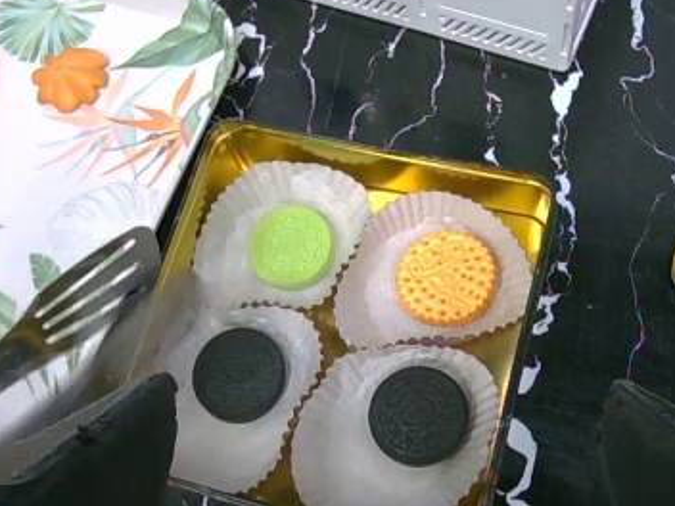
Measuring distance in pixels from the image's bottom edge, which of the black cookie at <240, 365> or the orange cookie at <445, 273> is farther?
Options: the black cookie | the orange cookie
the orange cookie
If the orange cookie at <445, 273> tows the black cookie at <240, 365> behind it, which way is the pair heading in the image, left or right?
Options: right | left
right
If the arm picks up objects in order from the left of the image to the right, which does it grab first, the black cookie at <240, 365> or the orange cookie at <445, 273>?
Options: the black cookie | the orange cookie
the black cookie
